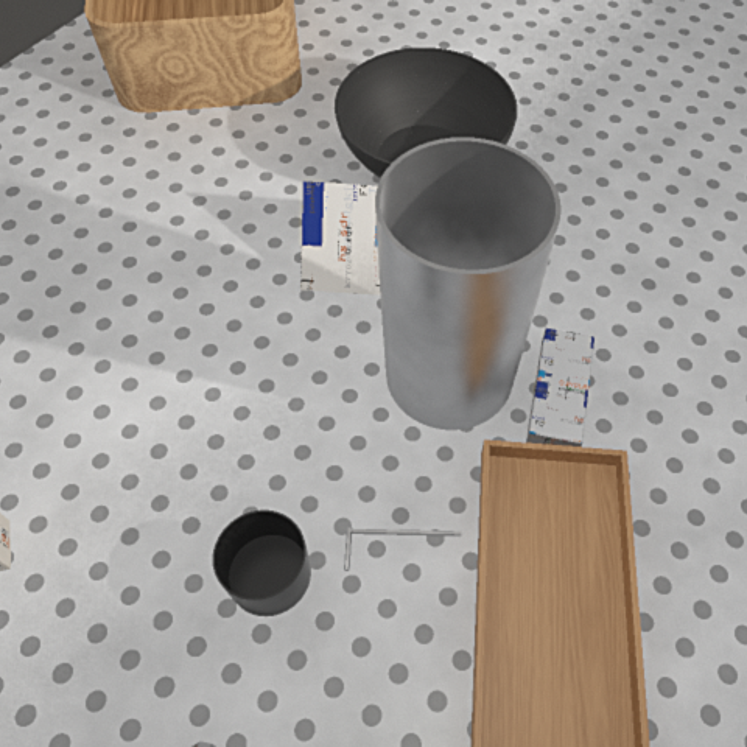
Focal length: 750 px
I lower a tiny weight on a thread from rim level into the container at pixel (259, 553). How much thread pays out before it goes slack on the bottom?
3.9 centimetres

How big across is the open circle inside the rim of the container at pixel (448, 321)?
9.5 centimetres

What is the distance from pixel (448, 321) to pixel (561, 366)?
15.4 centimetres

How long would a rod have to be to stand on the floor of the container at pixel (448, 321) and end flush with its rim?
17.5 centimetres

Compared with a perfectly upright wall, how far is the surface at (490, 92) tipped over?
21 degrees

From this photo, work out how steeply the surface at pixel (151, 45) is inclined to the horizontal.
90 degrees

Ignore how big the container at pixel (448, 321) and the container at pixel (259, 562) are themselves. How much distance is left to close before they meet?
11.7 centimetres

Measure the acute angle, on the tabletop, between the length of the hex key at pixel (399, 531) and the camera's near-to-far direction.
84 degrees

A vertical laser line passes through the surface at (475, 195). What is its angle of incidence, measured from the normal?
89 degrees

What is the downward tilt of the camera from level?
58 degrees

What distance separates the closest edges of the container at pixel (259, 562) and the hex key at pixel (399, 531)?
2.1 centimetres

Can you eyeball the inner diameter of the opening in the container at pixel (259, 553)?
5.2 centimetres

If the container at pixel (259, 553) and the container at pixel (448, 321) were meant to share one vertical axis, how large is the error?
19.2 centimetres

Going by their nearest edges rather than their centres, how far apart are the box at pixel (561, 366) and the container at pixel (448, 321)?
1.6 centimetres

